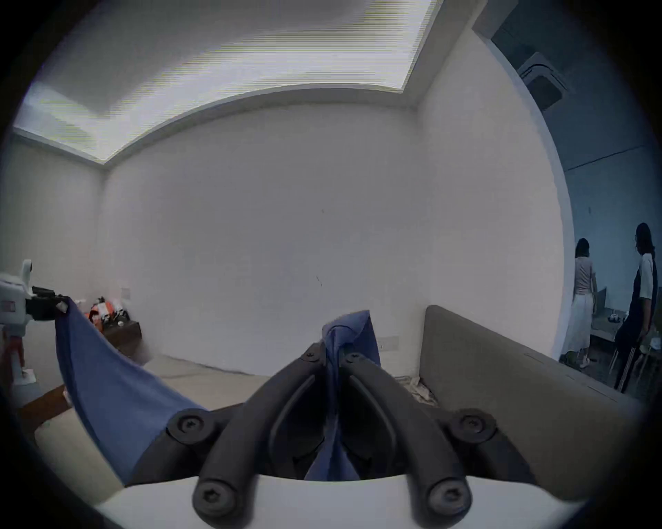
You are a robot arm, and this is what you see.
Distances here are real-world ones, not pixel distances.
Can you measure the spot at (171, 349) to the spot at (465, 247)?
2.069 metres
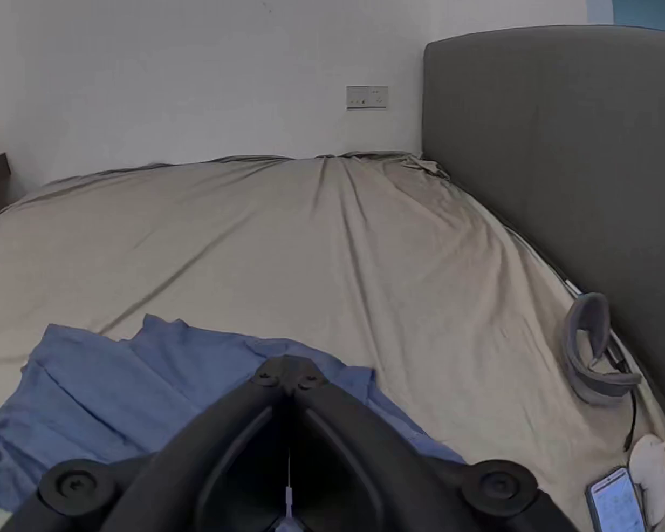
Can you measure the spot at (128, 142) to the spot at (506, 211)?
1.496 metres
